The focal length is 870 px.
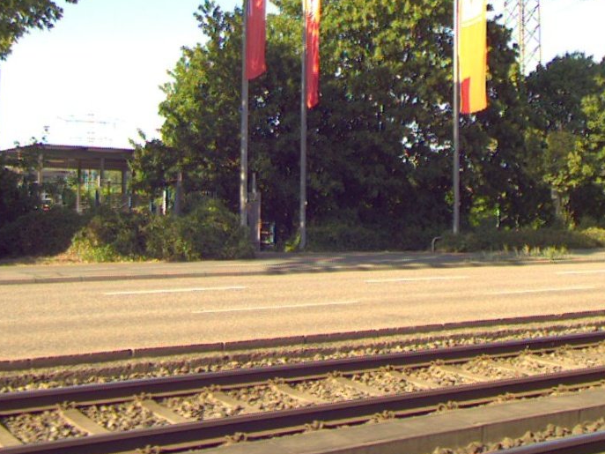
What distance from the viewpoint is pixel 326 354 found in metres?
9.22

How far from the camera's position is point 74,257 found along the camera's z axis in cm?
2203

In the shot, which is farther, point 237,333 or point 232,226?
point 232,226

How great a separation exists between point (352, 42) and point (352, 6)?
1446 mm

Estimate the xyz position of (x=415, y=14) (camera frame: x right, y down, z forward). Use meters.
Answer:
(4.18, -7.67, 32.72)

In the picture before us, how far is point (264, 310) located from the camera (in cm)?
1263

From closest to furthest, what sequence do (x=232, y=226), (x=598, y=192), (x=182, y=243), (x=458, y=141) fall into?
1. (x=182, y=243)
2. (x=232, y=226)
3. (x=458, y=141)
4. (x=598, y=192)

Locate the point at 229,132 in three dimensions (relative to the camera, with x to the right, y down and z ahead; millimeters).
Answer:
(-2771, -3390, 32057)

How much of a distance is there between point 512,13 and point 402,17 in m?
31.0

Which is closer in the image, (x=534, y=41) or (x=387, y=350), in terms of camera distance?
(x=387, y=350)

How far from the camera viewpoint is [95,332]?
33.4 ft

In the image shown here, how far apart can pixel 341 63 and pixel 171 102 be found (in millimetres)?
7358

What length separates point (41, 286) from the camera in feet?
53.2

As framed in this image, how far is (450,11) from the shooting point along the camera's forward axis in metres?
34.9

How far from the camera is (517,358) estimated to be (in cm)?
978

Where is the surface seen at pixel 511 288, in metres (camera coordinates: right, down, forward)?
(3.75, 1.06, 16.26)

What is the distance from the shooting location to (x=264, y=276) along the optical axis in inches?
743

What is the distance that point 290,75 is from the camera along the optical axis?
106 feet

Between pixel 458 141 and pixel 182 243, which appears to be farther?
pixel 458 141

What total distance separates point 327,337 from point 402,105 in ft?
80.0

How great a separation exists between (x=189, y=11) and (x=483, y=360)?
25417 mm

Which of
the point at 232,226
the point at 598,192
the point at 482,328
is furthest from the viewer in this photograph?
the point at 598,192

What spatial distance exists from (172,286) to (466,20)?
17403 millimetres
